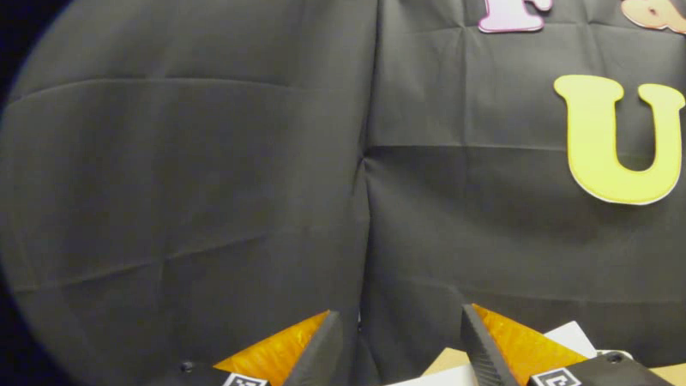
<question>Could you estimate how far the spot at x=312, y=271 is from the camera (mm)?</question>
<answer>I'd estimate 746 millimetres.</answer>
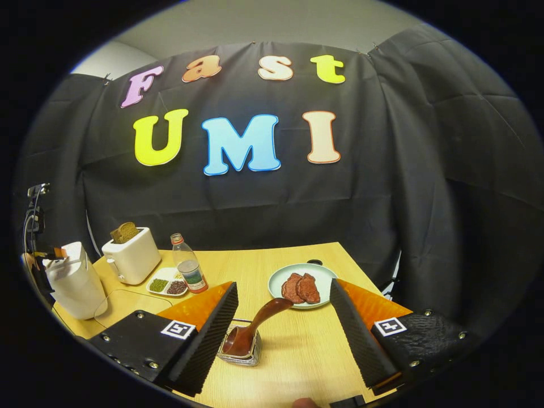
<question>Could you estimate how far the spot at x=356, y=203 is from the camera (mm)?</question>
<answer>I'd estimate 828 millimetres.</answer>
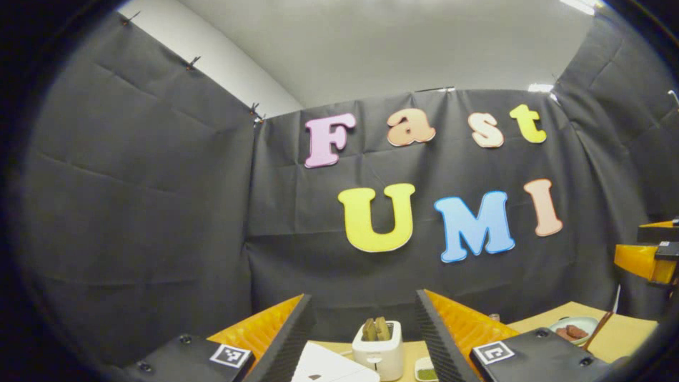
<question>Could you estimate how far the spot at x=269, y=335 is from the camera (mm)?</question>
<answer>I'd estimate 95 millimetres.</answer>
